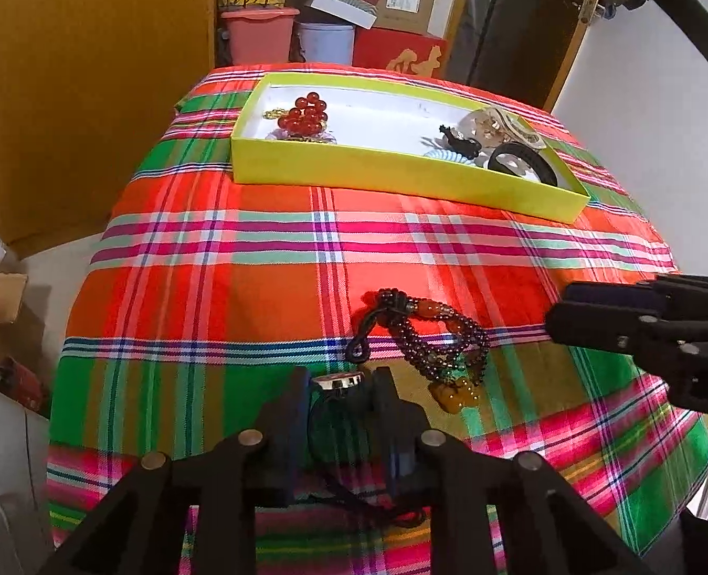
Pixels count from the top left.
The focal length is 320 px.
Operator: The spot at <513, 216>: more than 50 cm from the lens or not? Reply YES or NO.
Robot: NO.
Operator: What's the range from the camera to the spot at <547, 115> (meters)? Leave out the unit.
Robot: 0.436
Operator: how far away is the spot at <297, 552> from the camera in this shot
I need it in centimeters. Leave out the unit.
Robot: 8.6
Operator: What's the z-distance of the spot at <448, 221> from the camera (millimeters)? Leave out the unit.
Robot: 202
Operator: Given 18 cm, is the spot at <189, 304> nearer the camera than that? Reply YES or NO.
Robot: YES.
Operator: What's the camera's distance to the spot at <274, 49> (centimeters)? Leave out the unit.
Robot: 73.2
